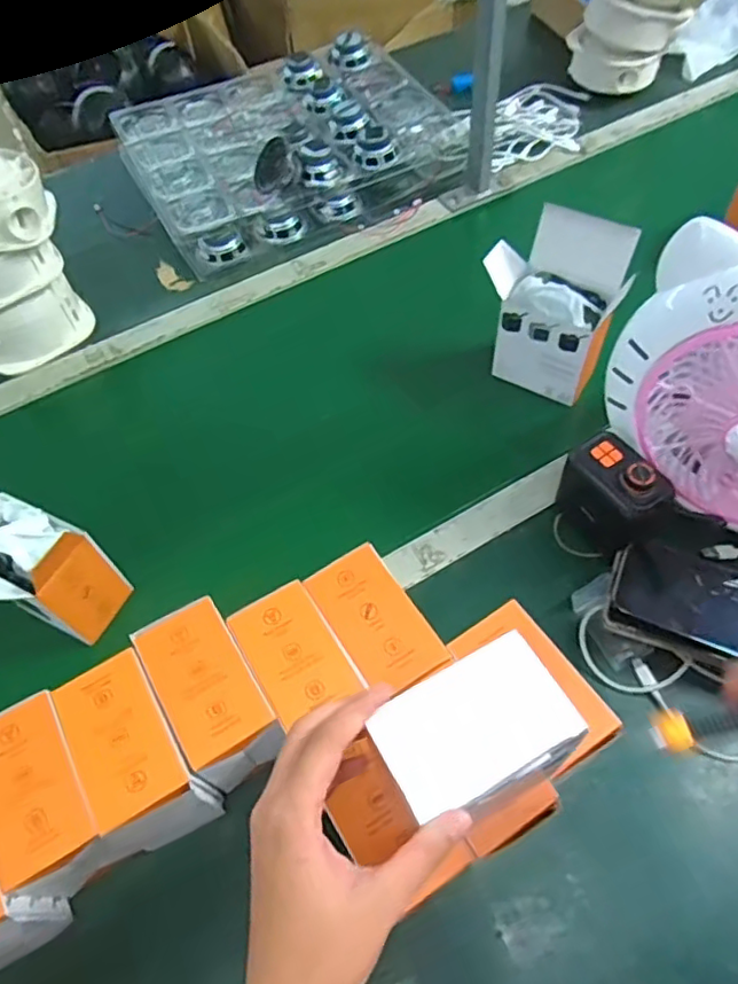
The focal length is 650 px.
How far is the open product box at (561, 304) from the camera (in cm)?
68.5
